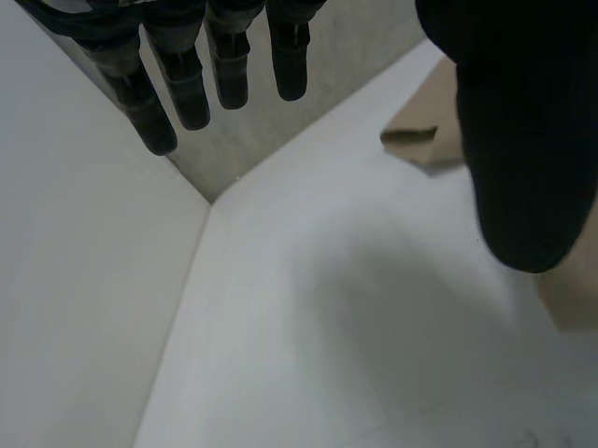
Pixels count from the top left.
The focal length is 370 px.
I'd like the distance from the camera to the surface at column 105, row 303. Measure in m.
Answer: 0.357 m
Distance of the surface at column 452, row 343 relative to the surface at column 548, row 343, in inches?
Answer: 1.5 in
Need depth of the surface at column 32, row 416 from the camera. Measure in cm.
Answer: 25.4 cm
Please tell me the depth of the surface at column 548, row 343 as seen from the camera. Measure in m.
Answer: 0.146 m
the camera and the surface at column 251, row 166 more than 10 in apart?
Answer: yes
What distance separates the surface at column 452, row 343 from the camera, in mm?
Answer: 172 mm
